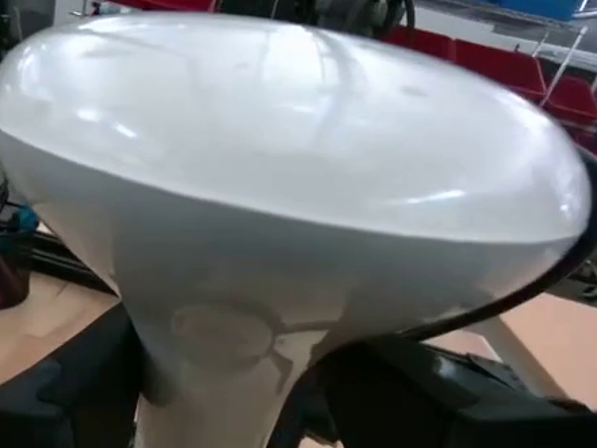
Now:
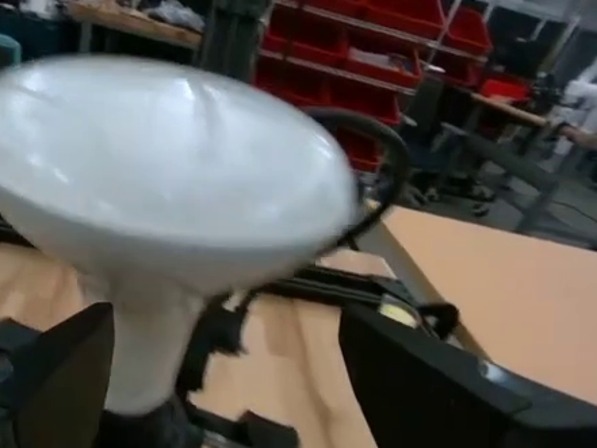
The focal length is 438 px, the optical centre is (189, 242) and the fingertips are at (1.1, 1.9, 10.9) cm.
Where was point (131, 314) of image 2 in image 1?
[201, 369]
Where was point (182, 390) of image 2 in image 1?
out of view
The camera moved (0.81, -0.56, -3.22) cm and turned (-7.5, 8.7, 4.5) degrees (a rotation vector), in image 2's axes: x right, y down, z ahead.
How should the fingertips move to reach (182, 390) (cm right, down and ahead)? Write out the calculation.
In image 1: out of view, so can't triangulate
Depth by eye: about 24.3 cm
Right of the camera = (x - centre x) * depth / focal length = (182 - 189) * 24.3 / 438 = -0.4 cm
Down from the camera = (y - centre y) * depth / focal length = (390 - 242) * 24.3 / 438 = 8.2 cm
From the fingertips = (right, down, depth) - fingertips = (-0.4, 8.2, 24.3) - (1.1, 1.9, 10.9) = (-1.5, 6.3, 13.4) cm
Would the fingertips close on that exact spot? no
